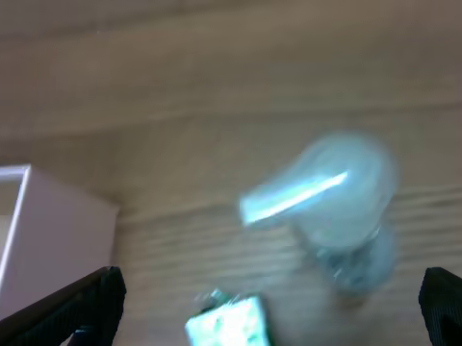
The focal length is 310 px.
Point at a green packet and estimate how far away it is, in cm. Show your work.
Position in the image: (230, 326)
Opposite edges: (188, 321), (266, 321)
Size in pixels = 266 - 188 = 78 px
Physical size ≈ 5.8 cm
Depth = focal length * physical size / size in pixels = 310 * 5.8 / 78 = 23.1 cm
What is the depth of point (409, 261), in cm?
24.5
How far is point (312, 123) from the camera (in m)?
0.303
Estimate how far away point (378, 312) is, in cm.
23.6
